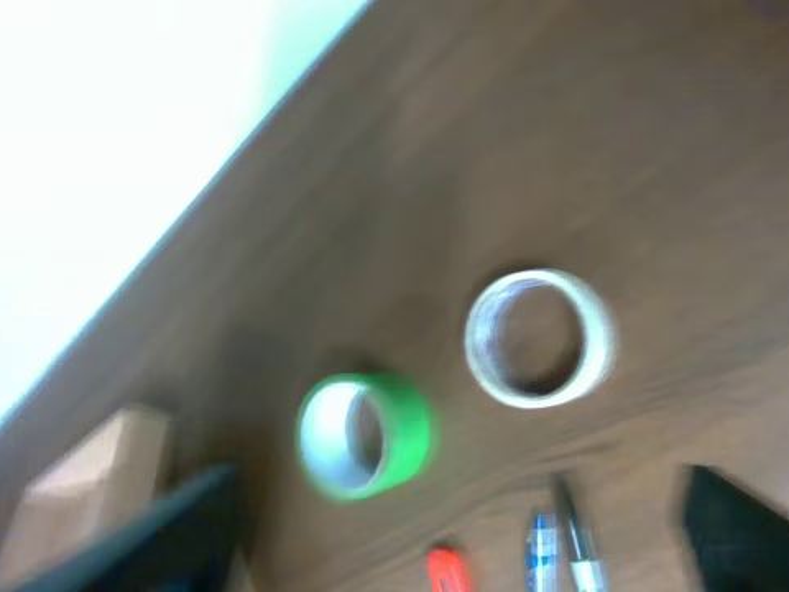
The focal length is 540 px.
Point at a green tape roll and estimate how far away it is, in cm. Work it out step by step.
Pixel: (346, 476)
Opposite edges: (296, 437), (431, 437)
Size in pixels = 431 - 296 = 135 px
Real size ≈ 10.2 cm
Depth = focal length × real size / size in pixels = 540 × 10.2 / 135 = 40.8 cm
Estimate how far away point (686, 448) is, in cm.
32.5
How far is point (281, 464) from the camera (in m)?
0.48
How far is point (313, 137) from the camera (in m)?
0.49
